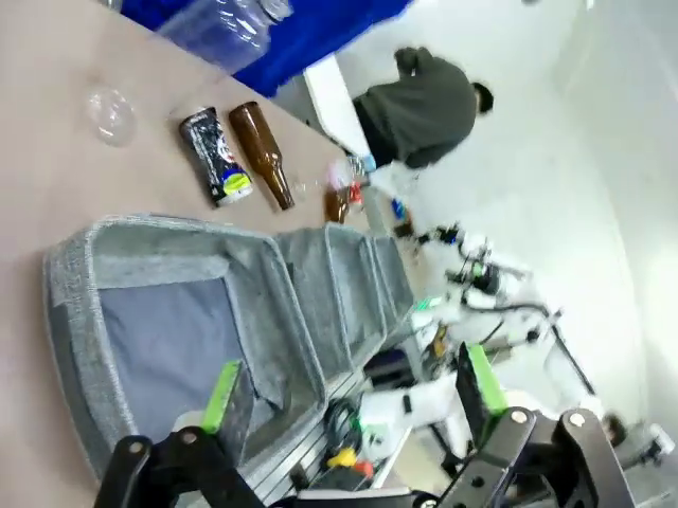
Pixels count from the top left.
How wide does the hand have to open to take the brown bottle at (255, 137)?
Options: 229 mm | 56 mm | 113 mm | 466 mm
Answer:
56 mm
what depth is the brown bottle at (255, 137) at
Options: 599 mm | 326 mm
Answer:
599 mm
